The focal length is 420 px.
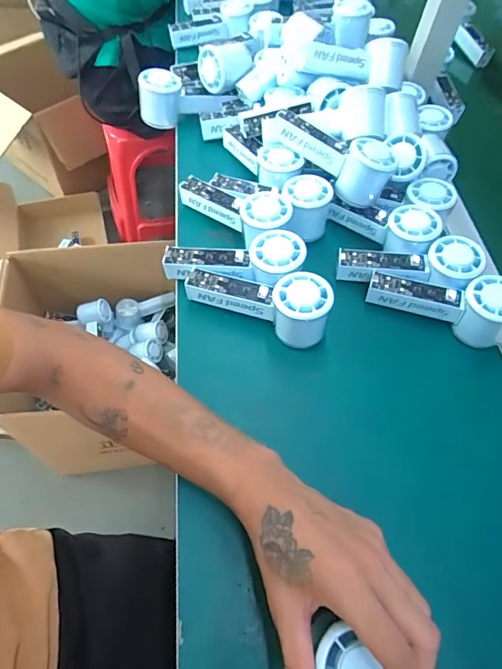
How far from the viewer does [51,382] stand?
0.353 metres

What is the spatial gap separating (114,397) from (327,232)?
1.124 feet

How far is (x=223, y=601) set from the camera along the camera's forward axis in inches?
12.48

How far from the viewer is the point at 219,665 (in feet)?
0.995

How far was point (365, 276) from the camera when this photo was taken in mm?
473

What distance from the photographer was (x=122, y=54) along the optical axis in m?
0.939

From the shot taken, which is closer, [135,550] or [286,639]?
[286,639]

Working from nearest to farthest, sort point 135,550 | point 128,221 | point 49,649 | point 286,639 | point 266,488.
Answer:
point 286,639
point 266,488
point 49,649
point 135,550
point 128,221

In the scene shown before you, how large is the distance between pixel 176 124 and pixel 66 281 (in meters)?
0.485

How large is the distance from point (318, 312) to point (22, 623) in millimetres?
399

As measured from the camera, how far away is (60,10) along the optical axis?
3.034 feet

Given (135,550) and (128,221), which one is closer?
(135,550)

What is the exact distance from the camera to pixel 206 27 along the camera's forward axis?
2.449 ft

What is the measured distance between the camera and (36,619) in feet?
1.310

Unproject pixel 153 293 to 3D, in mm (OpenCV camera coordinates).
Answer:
(-244, -103, 1047)

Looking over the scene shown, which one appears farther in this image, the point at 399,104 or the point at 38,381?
the point at 399,104

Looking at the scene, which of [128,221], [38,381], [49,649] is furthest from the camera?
[128,221]

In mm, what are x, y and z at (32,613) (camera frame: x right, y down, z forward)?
(-208, 266, 401)

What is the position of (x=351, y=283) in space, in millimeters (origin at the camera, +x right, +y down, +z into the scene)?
(117, -60, 491)

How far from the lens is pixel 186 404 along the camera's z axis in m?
0.348

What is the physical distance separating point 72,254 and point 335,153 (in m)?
0.654

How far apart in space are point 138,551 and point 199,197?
43.7 centimetres

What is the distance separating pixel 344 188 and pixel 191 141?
0.270m
